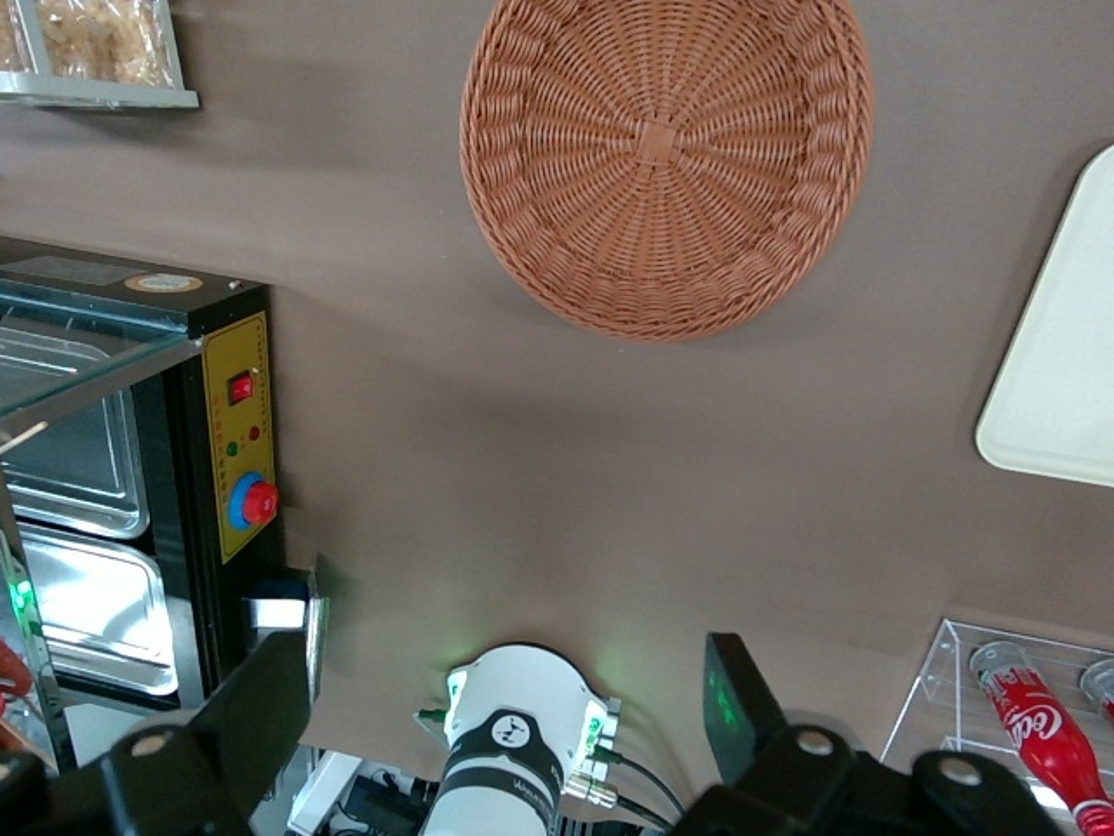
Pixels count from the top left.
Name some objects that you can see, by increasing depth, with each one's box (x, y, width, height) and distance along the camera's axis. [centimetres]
white rectangular tray: [0, 0, 198, 110], 48.0 cm
clear plastic food package: [37, 0, 135, 87], 53.4 cm
round wicker basket: [461, 0, 411, 340], 53.8 cm
red soda bottle: [970, 641, 144, 195], 55.2 cm
white rectangular tray: [976, 148, 138, 338], 56.0 cm
black oven machine: [0, 239, 284, 529], 63.1 cm
silver metal tray: [0, 326, 148, 212], 64.2 cm
clear plastic bin: [882, 620, 232, 214], 69.4 cm
silver metal tray: [19, 524, 159, 171], 70.2 cm

